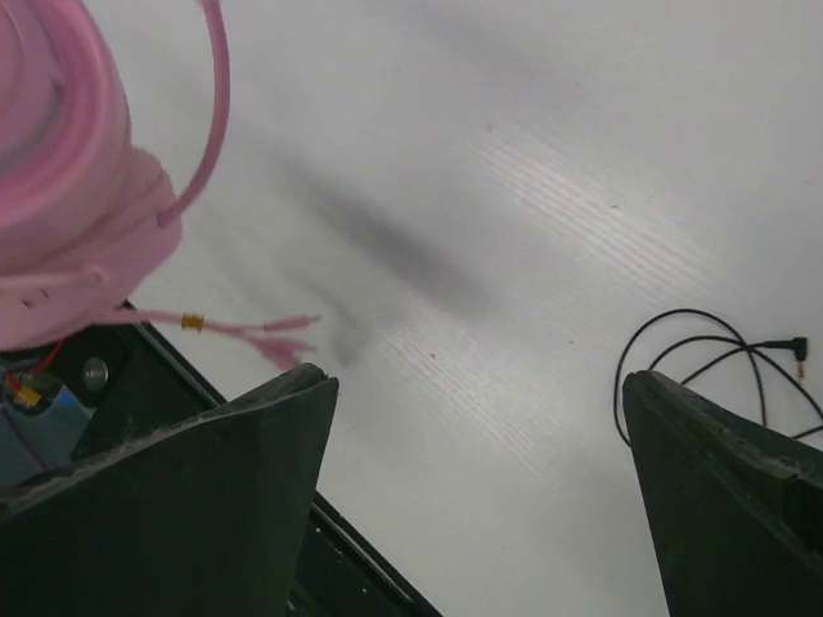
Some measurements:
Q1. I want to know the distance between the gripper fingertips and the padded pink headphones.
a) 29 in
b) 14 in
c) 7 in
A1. c

